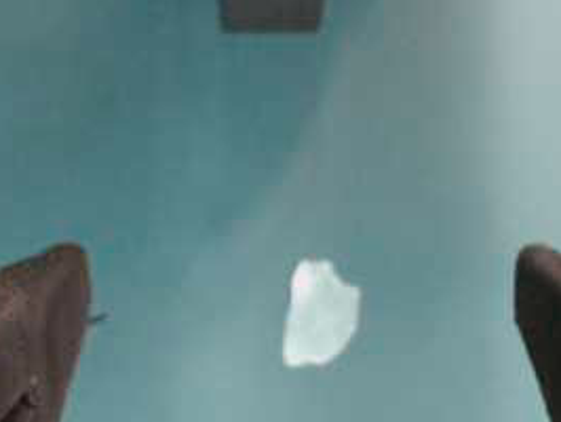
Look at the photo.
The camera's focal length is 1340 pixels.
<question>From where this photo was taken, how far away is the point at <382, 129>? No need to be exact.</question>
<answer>That's 0.23 meters.</answer>
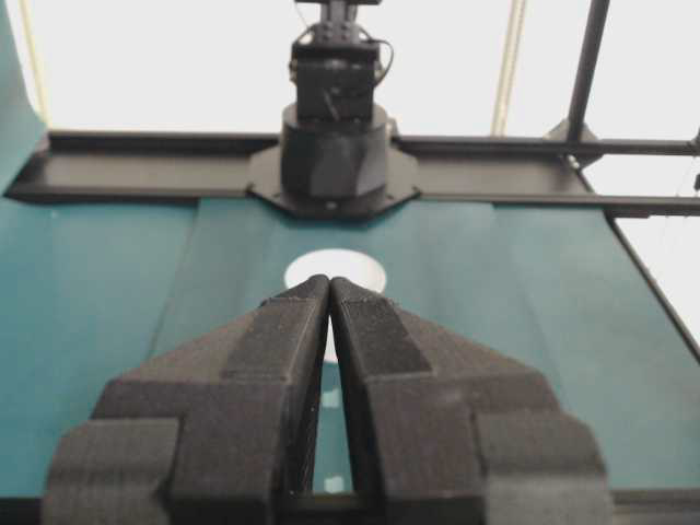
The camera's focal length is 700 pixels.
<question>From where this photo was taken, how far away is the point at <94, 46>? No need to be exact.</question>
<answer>That's 1.02 meters.</answer>
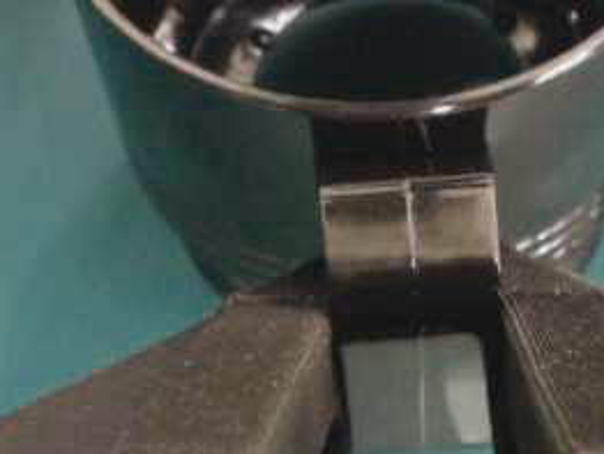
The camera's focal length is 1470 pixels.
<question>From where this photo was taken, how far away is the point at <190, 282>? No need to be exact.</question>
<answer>That's 0.21 meters.</answer>
